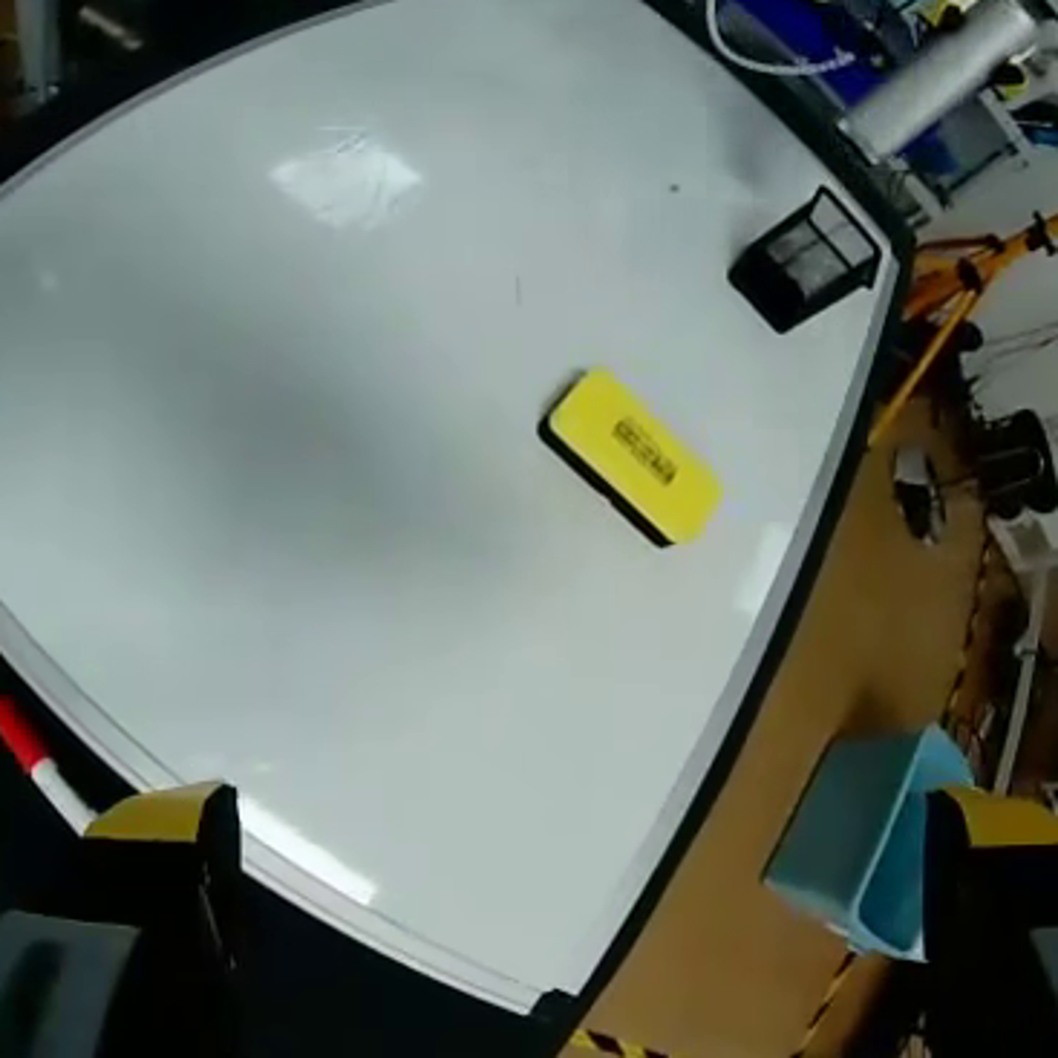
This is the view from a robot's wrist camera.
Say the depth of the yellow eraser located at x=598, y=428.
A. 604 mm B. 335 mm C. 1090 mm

B

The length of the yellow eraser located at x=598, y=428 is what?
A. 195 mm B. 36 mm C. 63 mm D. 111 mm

D

